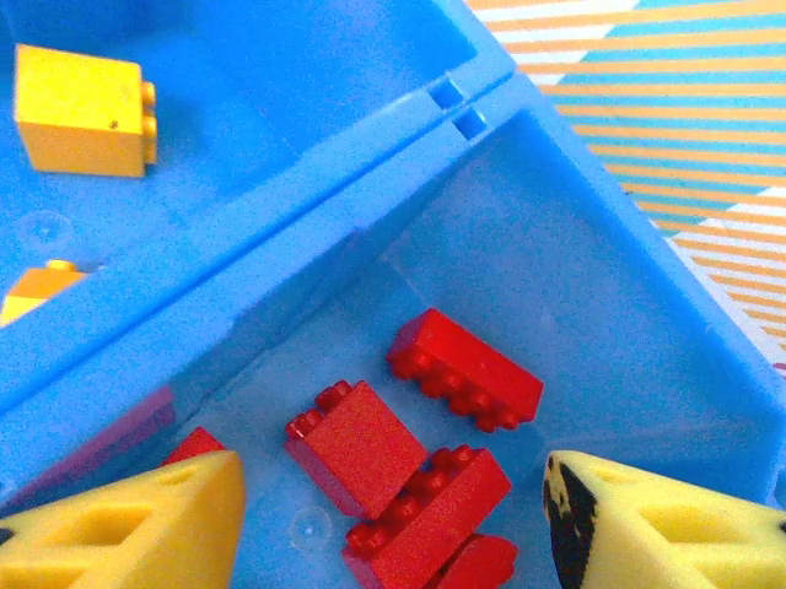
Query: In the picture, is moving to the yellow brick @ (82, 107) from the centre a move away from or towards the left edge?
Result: Towards
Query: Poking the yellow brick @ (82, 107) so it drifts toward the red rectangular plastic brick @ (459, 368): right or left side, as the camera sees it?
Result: Left
